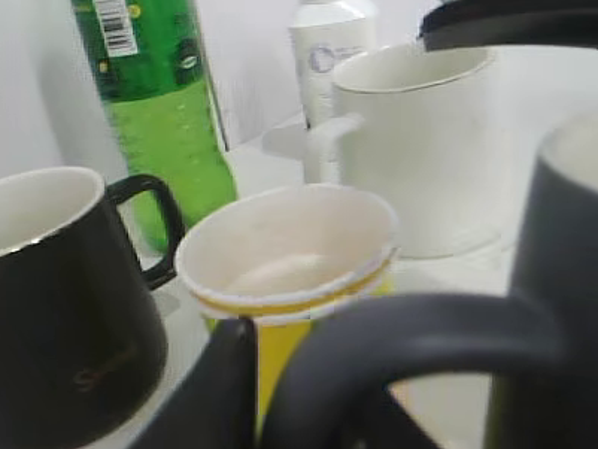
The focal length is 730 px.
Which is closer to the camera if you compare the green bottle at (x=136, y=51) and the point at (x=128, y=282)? The nearer one is the point at (x=128, y=282).
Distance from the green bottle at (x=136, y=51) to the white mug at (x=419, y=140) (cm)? Approximately 14.9 centimetres.
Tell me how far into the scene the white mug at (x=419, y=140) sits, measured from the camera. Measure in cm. 34.2 centimetres.
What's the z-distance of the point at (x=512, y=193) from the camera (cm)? About 40.2 centimetres.
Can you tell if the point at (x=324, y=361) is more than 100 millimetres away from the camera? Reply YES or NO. NO
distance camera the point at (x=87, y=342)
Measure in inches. 10.8 inches from the camera.
